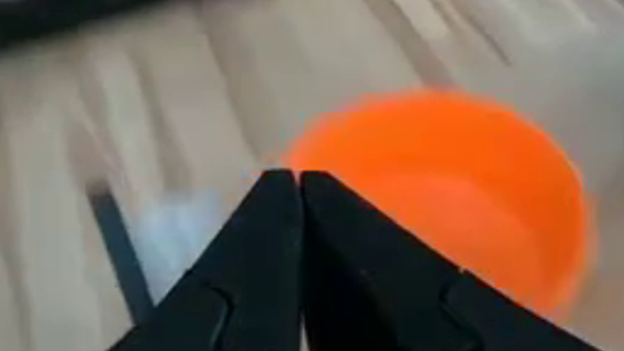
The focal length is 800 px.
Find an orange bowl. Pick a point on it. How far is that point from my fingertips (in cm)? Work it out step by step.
Where the fingertips would meet: pixel (315, 217), depth ≈ 10.9 cm
Orange bowl: pixel (452, 193), depth ≈ 35.5 cm
Ahead = object depth - fingertip depth = 35.5 - 10.9 = 24.6 cm
Right of the fingertips ≈ 8.5 cm
Down from the fingertips ≈ 3.1 cm
Total distance = √(ahead² + right² + down²) = √(24.6² + 8.5² + 3.1²) = 26.2 cm
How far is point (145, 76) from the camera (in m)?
0.683
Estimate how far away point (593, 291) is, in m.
0.334
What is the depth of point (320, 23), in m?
0.701
